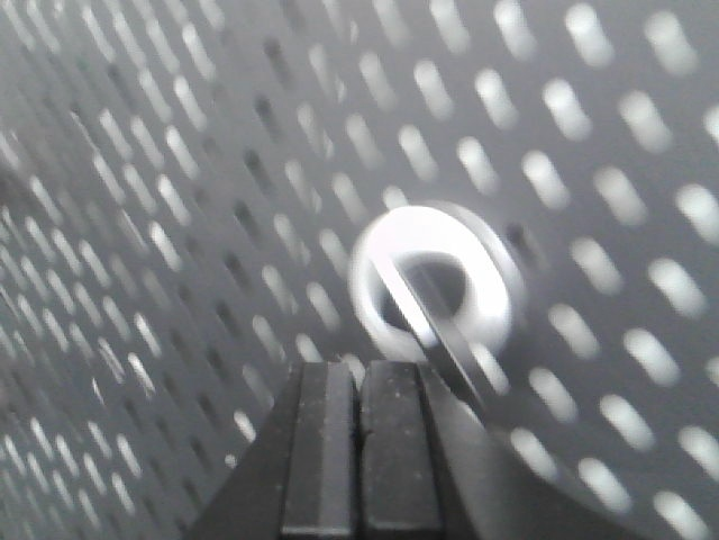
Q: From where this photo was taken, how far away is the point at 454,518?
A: About 0.066 m from the camera.
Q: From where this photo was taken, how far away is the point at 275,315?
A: About 0.169 m from the camera.
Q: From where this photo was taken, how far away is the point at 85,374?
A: About 0.214 m from the camera.
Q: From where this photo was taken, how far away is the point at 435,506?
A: About 0.071 m from the camera.
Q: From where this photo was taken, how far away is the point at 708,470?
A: About 0.130 m from the camera.
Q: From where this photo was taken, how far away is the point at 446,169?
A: About 0.145 m from the camera.
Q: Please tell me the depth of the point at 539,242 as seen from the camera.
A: Maybe 0.136 m.
